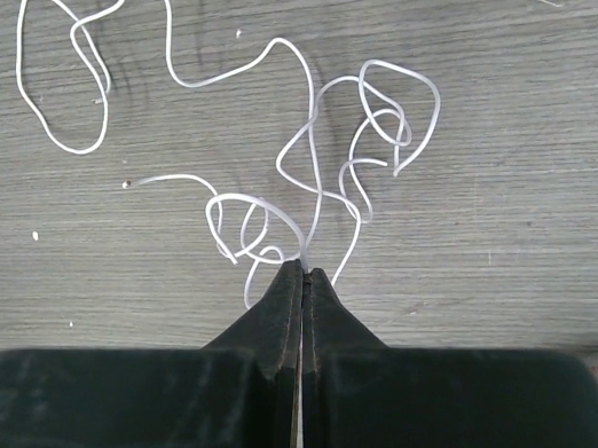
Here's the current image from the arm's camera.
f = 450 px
Is the camera closer to pixel (251, 228) than to pixel (502, 395)? -> no
depth of pixel (41, 72)
Tell me briefly. -> The depth is 23.0 cm.
Pixel (251, 228) to pixel (132, 49), how far? Tell me briefly. -> Close to 10.5 cm.
If I'm looking through this camera, how far away is pixel (48, 417)? Tell me briefly. -> Estimated at 3.2 cm.
Where along the depth axis is pixel (516, 40), counting from the camera? Tell me briefly. -> Looks like 18.3 cm.
Is pixel (132, 49) or is pixel (484, 22) the farther one from the camera? Tell me briefly. -> Pixel (132, 49) is further.
Tell me the distance between pixel (41, 72) and pixel (516, 40). Tell me briefly. -> About 22.7 cm apart.
